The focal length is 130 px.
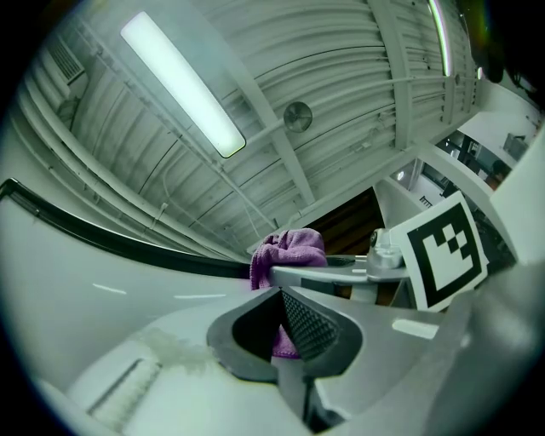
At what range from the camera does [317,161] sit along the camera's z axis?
1317 mm

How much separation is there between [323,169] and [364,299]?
1.56m

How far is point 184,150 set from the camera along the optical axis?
2.904 feet

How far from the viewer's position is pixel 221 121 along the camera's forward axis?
1.924ft

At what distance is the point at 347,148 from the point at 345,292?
5.517 ft

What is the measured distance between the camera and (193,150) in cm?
90.8

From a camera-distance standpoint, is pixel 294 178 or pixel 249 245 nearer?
pixel 294 178

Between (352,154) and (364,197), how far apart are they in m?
0.66

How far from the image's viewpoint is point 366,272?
82mm

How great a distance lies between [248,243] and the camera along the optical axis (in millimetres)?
2013

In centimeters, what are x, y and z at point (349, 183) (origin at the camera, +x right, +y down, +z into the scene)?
(85.8, -45.8, 136.7)

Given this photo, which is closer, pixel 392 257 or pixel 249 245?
pixel 392 257

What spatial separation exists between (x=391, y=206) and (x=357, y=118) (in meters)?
1.32

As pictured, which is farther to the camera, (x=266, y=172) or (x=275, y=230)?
(x=275, y=230)

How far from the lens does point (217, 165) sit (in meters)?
0.86

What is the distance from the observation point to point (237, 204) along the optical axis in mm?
1459

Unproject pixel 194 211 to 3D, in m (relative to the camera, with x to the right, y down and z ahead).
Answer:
(-0.953, -0.126, 1.355)

